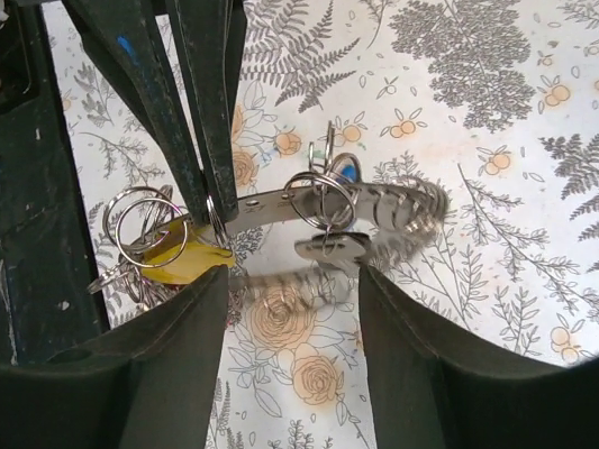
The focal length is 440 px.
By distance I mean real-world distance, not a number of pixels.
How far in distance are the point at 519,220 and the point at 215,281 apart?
0.201 metres

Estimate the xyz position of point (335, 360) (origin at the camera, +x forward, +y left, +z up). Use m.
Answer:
(0.253, -0.021, -0.078)

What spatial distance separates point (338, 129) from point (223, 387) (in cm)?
18.0

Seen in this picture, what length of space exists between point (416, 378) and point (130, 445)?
46 millimetres

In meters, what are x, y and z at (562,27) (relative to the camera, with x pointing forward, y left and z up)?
(0.288, -0.174, 0.130)

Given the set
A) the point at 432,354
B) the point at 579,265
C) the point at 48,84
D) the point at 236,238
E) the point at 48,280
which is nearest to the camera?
the point at 432,354

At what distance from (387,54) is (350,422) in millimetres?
240

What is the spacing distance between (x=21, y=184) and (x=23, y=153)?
0.029 meters

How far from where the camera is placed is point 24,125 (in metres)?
0.363

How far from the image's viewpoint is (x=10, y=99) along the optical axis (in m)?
0.365

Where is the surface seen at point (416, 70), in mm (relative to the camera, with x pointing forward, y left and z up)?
(300, -80, 106)

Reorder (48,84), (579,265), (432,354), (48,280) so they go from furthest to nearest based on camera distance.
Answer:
1. (48,84)
2. (48,280)
3. (579,265)
4. (432,354)

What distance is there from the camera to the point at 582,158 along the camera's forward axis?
0.260m

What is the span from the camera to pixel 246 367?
0.859 feet

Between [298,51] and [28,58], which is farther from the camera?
[28,58]

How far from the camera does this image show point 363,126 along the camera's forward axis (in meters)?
0.295

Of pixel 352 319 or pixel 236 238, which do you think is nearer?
pixel 352 319

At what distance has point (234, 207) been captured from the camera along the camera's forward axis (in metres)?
0.122

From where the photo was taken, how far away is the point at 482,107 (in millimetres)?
282

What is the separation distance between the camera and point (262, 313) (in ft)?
0.886

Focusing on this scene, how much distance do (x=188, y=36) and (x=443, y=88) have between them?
0.231 m

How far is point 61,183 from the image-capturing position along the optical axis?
0.334m

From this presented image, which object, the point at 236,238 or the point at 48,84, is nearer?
the point at 236,238
